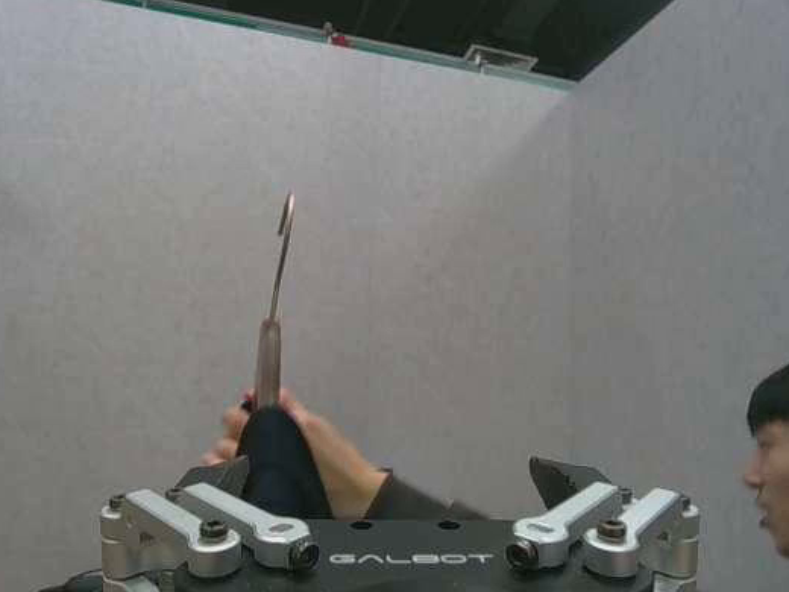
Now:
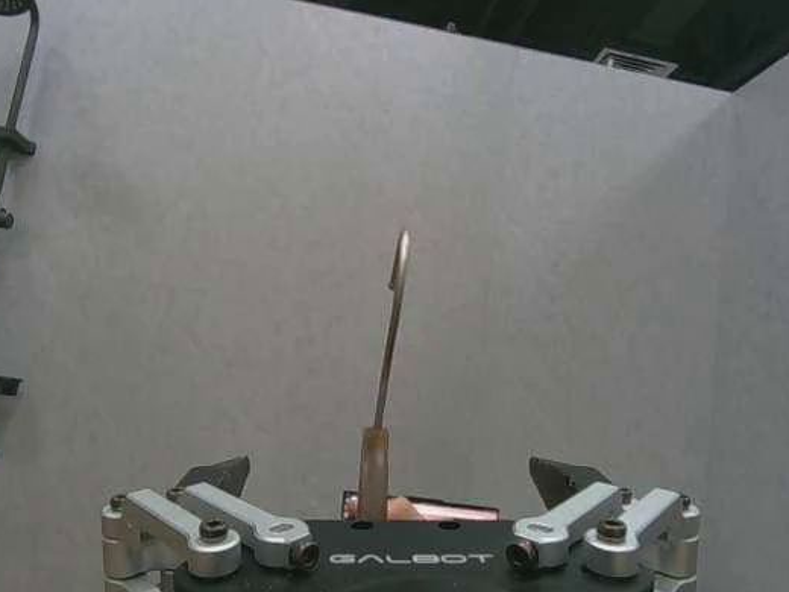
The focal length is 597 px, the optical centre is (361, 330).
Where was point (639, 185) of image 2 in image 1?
[497, 176]
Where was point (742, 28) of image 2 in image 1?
[592, 25]
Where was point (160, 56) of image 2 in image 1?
[36, 70]
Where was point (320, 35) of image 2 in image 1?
[197, 46]
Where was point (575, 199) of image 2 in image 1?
[442, 191]
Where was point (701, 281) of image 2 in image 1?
[554, 257]
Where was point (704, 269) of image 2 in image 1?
[556, 246]
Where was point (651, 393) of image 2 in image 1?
[519, 358]
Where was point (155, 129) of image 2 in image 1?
[38, 142]
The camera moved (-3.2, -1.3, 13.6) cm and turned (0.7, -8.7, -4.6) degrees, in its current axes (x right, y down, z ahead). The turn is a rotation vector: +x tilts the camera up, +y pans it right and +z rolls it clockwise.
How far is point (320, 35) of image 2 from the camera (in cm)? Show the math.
Same point in image 1: (197, 46)
Lens distortion: small
With the camera's turn undone = (197, 46) rotated by (-0.7, 8.7, 4.6) degrees = (314, 54)
Disparity in y = 54 - 35 = 19 px
Pixels from centre = 54 - 330 = -276 px
Depth = (focal length · move down - pixels from centre · move ahead) / disparity = (597 · (-1.3) - (-276) · 13.6) / 19 = (-776.1 - (-3753.6)) / 19 = 2977.5 / 19 = 156.7 cm
